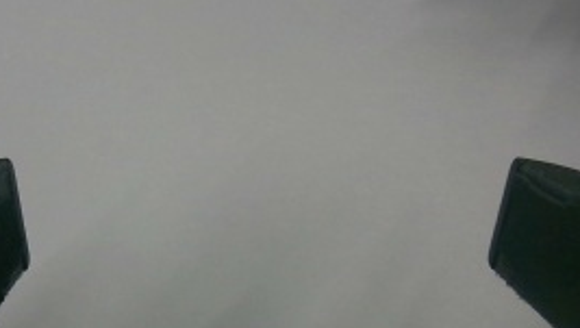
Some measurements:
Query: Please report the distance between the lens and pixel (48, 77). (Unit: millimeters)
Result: 209
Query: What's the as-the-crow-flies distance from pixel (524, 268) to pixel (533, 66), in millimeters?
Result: 203
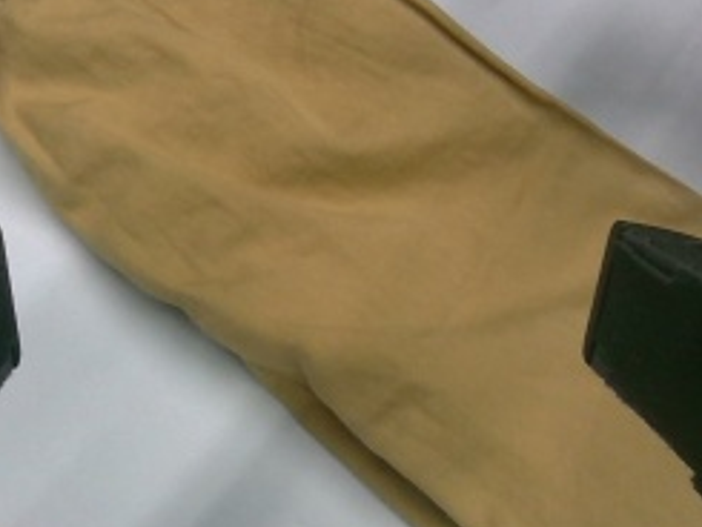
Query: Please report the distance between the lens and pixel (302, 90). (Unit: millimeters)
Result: 227
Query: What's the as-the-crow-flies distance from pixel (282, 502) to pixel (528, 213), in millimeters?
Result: 135
